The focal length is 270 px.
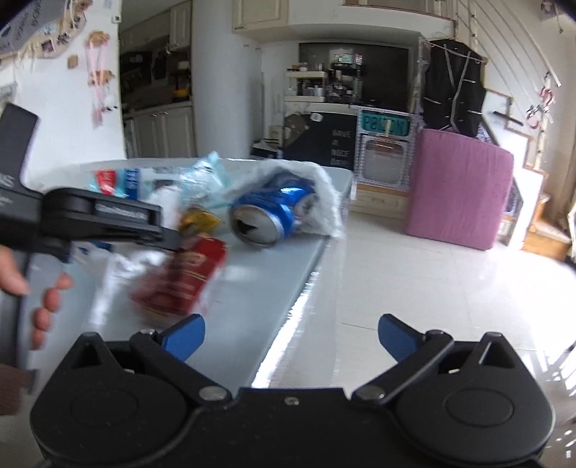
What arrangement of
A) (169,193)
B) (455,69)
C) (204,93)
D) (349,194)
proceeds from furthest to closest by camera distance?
1. (204,93)
2. (455,69)
3. (349,194)
4. (169,193)

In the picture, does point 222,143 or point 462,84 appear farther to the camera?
point 222,143

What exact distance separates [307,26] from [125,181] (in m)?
1.934

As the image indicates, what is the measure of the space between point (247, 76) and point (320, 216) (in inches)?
89.20

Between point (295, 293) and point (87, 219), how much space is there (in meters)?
0.163

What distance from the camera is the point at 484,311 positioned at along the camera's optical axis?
3.706 ft

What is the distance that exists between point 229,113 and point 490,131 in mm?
2013

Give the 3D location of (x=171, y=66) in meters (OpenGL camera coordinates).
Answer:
(-1.402, 2.087, -2.307)

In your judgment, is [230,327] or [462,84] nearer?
[230,327]

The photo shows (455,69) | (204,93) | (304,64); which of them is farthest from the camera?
(204,93)

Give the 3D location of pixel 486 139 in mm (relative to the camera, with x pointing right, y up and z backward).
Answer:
(1327, 756, -1385)

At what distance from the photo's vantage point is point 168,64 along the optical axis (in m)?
2.321

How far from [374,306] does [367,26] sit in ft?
5.882

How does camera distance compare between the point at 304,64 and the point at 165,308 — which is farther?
the point at 304,64

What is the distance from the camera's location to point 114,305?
0.607 feet

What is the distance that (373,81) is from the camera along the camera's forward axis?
184.7 cm

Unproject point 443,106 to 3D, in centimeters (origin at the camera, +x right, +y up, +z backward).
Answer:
(97.5, 92.5, -137.0)

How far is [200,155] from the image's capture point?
7.429ft

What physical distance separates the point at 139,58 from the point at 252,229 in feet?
11.349

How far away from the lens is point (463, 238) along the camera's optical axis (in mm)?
1612

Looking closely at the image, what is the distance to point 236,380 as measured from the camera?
0.466 ft

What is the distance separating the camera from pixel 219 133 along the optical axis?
2091 millimetres

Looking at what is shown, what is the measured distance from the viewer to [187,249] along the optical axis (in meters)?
0.214
